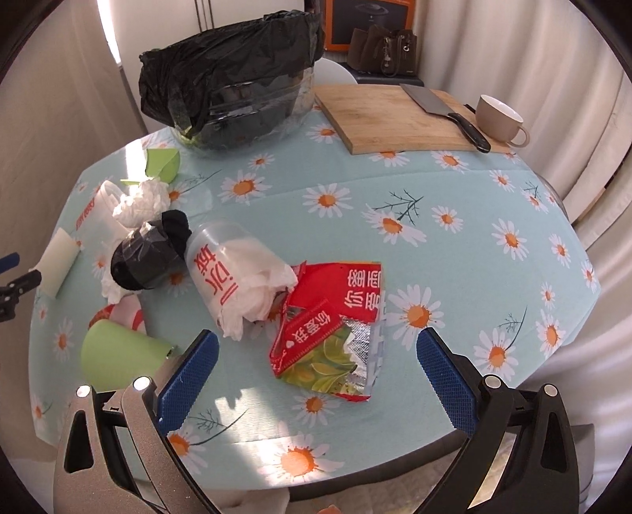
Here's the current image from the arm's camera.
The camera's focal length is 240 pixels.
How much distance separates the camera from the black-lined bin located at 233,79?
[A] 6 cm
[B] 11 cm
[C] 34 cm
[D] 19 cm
[D] 19 cm
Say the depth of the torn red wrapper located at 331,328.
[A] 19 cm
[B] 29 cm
[A] 19 cm
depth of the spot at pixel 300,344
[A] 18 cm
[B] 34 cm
[A] 18 cm
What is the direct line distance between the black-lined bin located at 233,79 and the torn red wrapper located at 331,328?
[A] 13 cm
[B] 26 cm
[B] 26 cm
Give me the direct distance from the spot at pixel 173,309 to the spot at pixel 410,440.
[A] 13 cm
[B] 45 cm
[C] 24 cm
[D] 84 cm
[C] 24 cm
